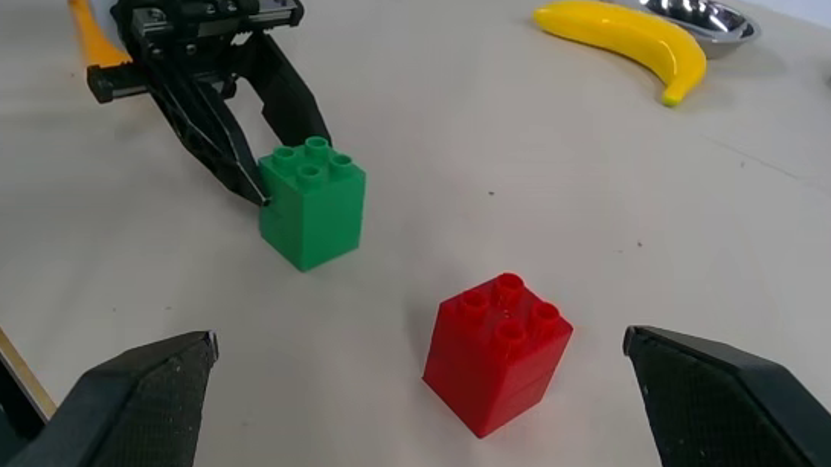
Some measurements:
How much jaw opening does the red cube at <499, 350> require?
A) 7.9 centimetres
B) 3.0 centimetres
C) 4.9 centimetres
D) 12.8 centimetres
C)
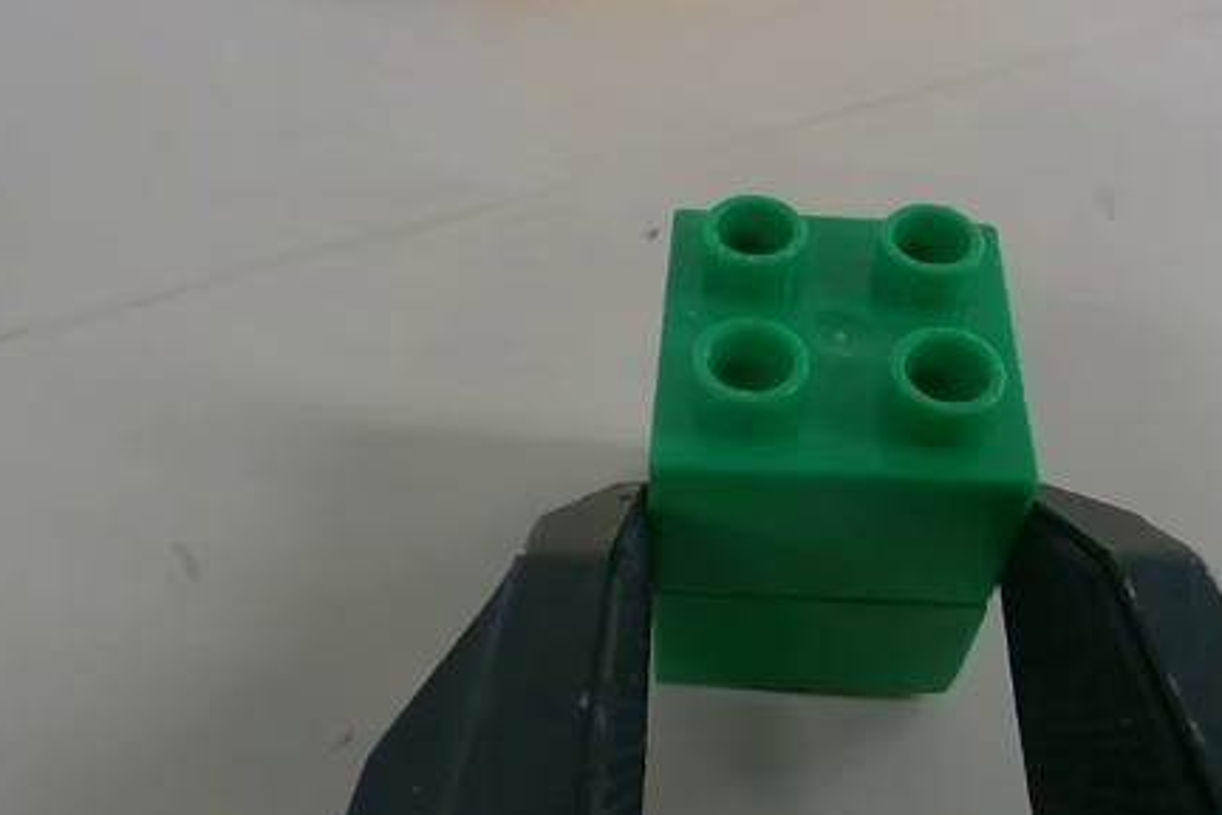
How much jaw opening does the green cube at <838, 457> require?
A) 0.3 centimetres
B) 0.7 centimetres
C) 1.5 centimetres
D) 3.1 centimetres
D)
